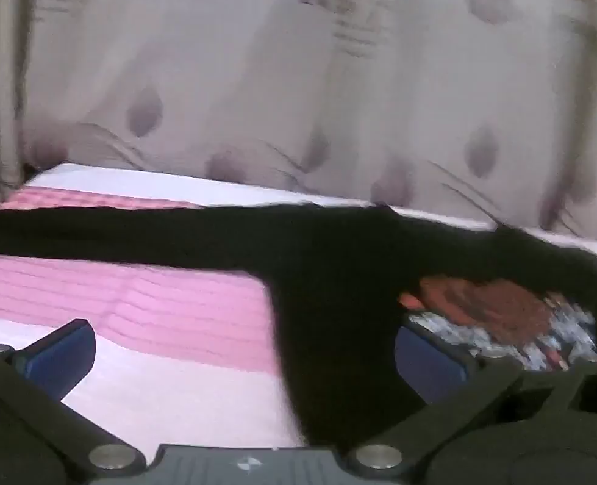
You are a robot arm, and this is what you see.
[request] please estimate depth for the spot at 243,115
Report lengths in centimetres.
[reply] 62.1
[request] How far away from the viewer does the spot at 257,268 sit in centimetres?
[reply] 44.4
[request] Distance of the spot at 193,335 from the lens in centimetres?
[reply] 34.1
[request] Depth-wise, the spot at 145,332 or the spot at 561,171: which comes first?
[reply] spot at 145,332
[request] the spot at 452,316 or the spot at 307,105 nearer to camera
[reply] spot at 452,316
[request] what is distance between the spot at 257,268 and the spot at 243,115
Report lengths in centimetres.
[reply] 27.2
